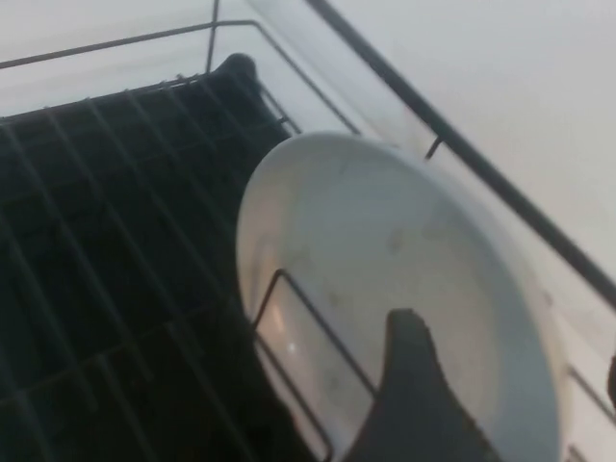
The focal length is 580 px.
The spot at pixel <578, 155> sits 29.8 centimeters from the camera.
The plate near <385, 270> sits 24.1 centimeters from the camera.
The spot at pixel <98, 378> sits 30.9 centimeters from the camera.
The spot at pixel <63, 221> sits 36.4 centimeters from the camera.
